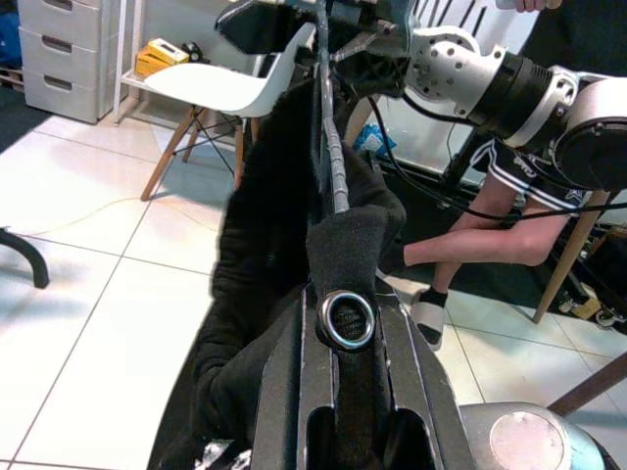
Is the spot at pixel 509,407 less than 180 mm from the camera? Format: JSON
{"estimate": false}
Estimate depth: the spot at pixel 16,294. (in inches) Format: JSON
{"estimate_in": 37.8}
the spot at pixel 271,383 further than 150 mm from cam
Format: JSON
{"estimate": false}
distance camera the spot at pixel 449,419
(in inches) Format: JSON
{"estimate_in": 2.6}
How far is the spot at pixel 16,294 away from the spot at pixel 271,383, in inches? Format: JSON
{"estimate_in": 45.3}
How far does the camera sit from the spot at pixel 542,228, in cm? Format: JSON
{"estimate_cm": 106.3}
